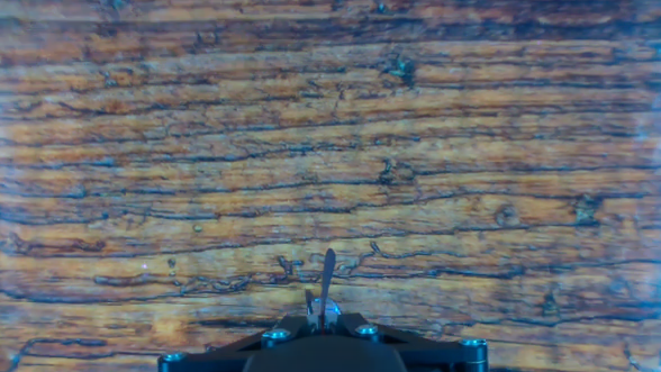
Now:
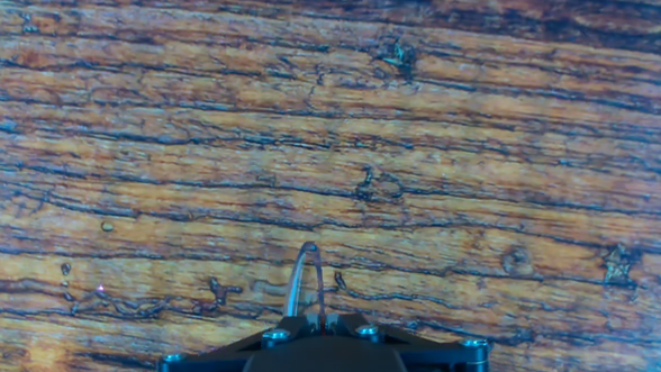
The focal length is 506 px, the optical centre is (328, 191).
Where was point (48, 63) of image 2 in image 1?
[130, 108]
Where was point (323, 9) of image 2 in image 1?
[337, 38]
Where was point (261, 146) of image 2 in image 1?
[303, 153]
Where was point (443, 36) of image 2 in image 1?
[434, 48]
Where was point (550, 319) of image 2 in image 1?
[535, 256]
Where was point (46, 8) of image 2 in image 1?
[120, 64]
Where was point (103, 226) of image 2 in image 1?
[195, 228]
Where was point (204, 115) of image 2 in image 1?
[256, 135]
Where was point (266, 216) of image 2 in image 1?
[314, 206]
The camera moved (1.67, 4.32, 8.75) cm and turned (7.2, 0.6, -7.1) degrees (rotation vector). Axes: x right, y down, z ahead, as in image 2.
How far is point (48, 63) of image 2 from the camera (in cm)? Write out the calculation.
Match in image 1: (130, 108)
Lens distortion: small
With the camera's turn undone = (130, 108) rotated by (-7.2, -0.6, 7.1) degrees = (135, 148)
Disparity in x = 135 − 48 = 87 px
Pixels from centre = 135 − 328 = -193 px
Depth = (focal length × move right − pixels from centre × move ahead) / disparity = (506 × 1.67 − (-193) × 8.75) / 87 = (845.02 − (-1688.75)) / 87 = 2533.77 / 87 = 29.1 cm
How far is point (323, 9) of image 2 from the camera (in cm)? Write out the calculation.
Match in image 1: (337, 38)
Lens distortion: small
With the camera's turn undone = (337, 38) rotated by (-7.2, -0.6, 7.1) degrees = (346, 107)
Disparity in y = 107 − 9 = 98 px
Pixels from centre = 107 − 191 = -84 px
Depth = (focal length × move down − pixels from centre × move ahead) / disparity = (506 × 4.32 − (-84) × 8.75) / 98 = (2185.92 − (-735)) / 98 = 2920.92 / 98 = 29.8 cm
